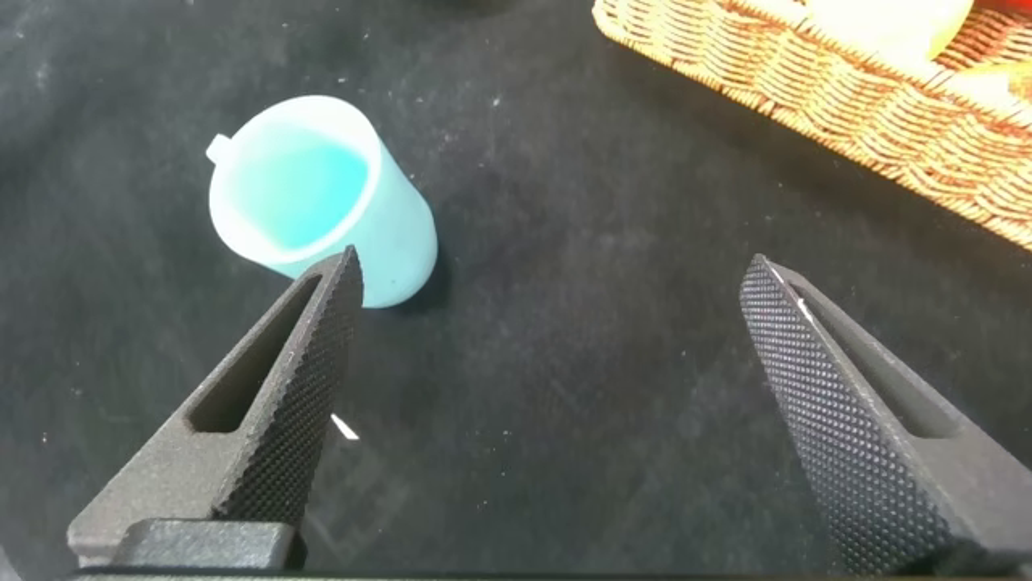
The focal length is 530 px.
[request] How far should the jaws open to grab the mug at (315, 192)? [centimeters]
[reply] 7.2cm
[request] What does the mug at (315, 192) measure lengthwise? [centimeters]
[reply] 10.9cm
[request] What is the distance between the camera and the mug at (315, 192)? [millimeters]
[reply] 262mm
